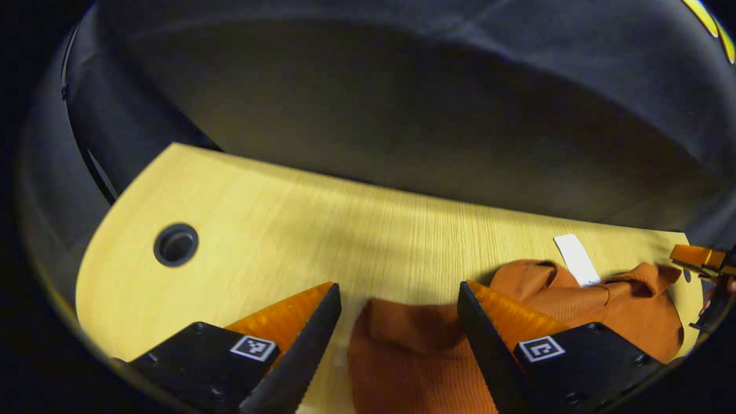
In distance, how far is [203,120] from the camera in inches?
8.35

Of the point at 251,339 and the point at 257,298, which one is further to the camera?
the point at 257,298

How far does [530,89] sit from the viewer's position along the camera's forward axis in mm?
111

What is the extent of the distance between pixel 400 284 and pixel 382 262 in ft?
0.108

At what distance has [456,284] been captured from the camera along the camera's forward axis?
0.784ft

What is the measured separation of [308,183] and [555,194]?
299 millimetres

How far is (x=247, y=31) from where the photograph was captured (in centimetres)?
10.8

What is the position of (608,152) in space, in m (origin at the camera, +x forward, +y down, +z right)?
(0.135, -0.048, 0.202)

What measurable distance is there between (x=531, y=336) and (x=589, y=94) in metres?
0.164

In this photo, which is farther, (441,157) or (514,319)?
(441,157)

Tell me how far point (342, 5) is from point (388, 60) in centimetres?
4.7

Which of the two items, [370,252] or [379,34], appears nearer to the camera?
[379,34]

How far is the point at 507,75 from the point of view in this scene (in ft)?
0.355

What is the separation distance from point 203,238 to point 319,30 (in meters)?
0.281

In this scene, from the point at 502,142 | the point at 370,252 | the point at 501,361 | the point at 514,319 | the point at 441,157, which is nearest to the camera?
the point at 501,361

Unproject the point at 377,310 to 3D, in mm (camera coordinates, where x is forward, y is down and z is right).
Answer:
(209, 106, 5)

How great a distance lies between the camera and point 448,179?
0.227 meters

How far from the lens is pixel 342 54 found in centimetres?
12.2

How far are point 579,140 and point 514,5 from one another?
12.8cm

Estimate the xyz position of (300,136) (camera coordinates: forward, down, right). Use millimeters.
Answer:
(210, -69, -62)

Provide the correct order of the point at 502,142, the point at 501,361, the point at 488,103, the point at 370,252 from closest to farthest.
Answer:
the point at 501,361 → the point at 488,103 → the point at 502,142 → the point at 370,252

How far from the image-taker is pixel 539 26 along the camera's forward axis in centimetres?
7.6

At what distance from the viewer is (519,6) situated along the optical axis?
0.233 ft
